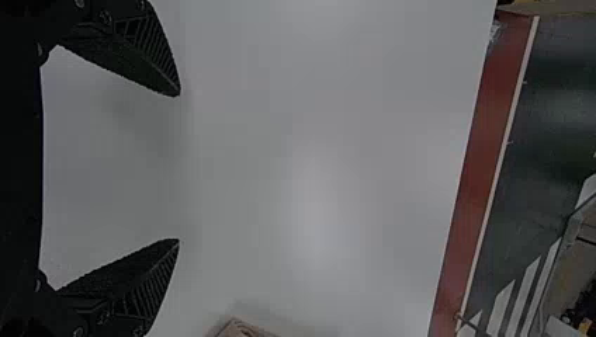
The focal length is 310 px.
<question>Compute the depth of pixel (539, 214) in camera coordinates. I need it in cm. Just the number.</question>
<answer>387.4</answer>
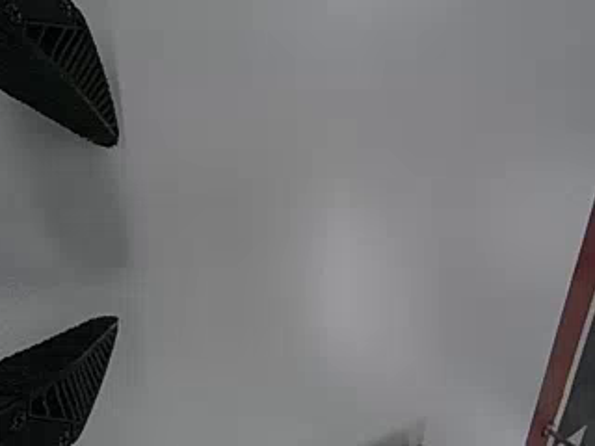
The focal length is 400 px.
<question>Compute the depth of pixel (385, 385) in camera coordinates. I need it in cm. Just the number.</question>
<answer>33.9</answer>
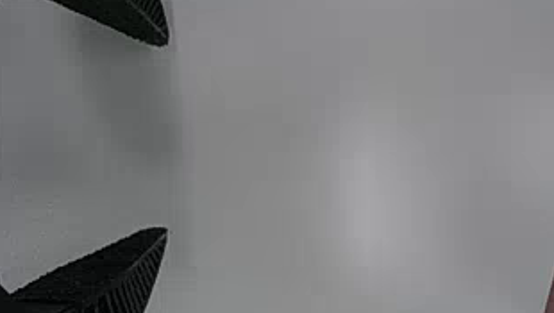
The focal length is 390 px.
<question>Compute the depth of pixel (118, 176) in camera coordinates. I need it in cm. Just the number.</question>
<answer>20.3</answer>
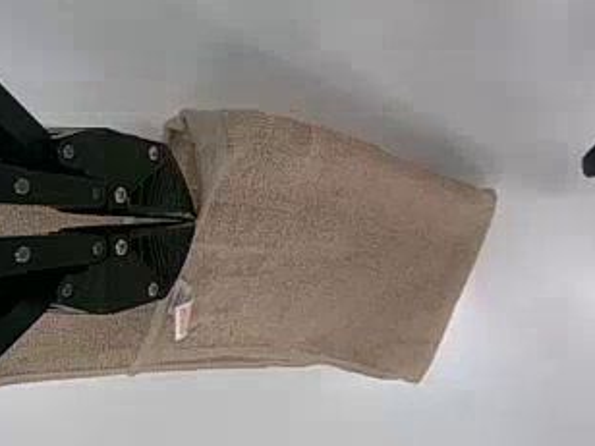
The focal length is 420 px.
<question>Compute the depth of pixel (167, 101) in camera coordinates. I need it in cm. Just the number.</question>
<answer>25.0</answer>
